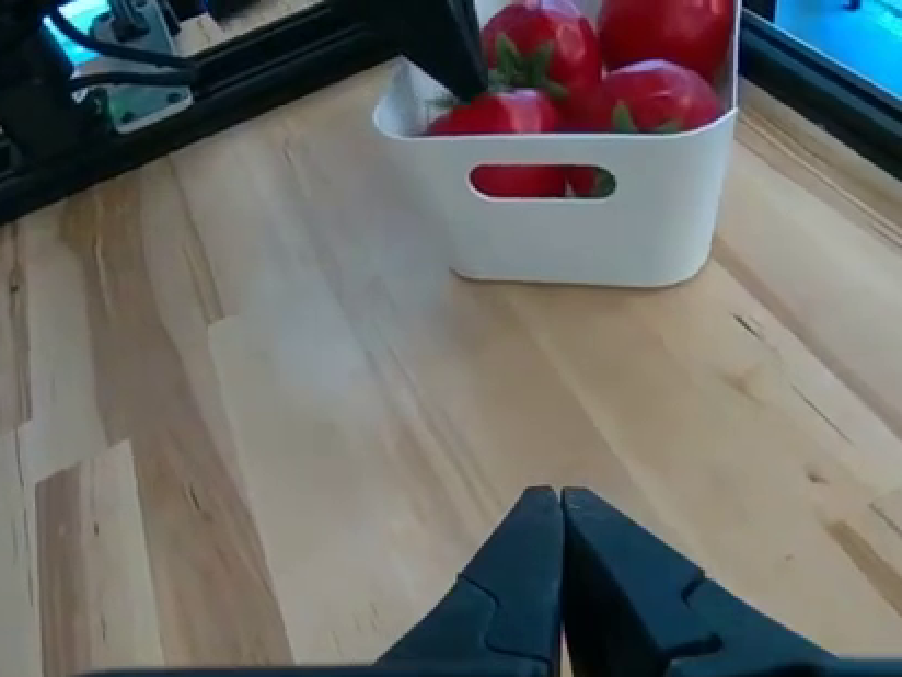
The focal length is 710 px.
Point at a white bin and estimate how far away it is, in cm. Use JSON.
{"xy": [627, 239], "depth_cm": 29.1}
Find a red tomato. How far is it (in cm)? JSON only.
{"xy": [675, 31], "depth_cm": 33.3}
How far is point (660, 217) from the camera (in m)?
0.281
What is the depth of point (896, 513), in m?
0.233
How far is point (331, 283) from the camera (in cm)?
35.0
